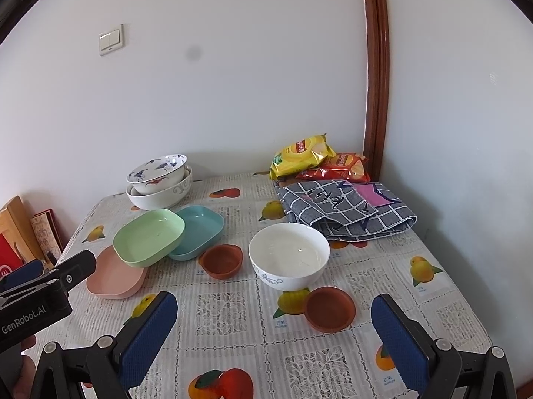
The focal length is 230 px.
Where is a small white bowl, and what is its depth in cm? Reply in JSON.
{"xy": [289, 254], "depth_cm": 39.0}
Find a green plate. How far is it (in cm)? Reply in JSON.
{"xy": [153, 234], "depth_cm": 42.2}
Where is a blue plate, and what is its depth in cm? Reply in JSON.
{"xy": [205, 225], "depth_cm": 48.4}
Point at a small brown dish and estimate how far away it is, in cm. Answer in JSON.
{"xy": [328, 308], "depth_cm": 29.8}
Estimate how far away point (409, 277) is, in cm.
35.4
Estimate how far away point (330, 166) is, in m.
0.590
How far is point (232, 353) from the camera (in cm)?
27.1
